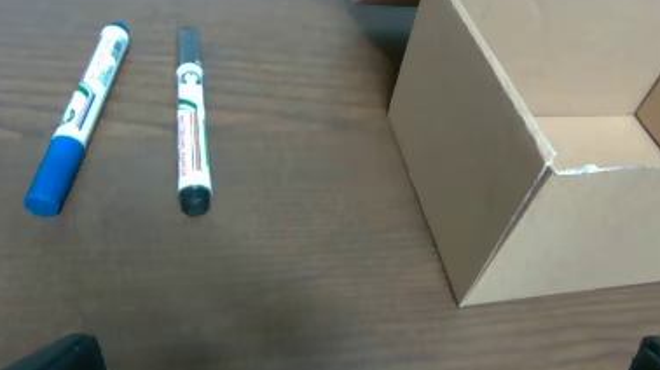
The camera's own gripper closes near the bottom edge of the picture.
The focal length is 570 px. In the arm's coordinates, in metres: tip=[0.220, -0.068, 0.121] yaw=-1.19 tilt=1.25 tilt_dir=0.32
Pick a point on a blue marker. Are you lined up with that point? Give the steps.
Blue marker: at (79, 114)
Spot straight below the gripper: below the image
Offset right in the image ≈ -0.120 m
Offset up in the image ≈ 0.173 m
Image right, in the arm's axes = (cos(yaw), sin(yaw)) = (cos(-1.19), sin(-1.19)) = (0.372, -0.928)
Image up, in the arm's axes = (-sin(yaw), cos(yaw)) = (0.928, 0.372)
Move = offset right × image right + offset up × image up = -0.120 × (0.372, -0.928) + 0.173 × (0.928, 0.372) = (0.116, 0.176) m
Target = tip + move = (0.220, -0.068) + (0.116, 0.176) = (0.336, 0.108) m
Distance to move = √(0.116² + 0.176²) = 0.211 m
Lined up (within 0.02 m)? 0.211 ≥ 0.02, so no
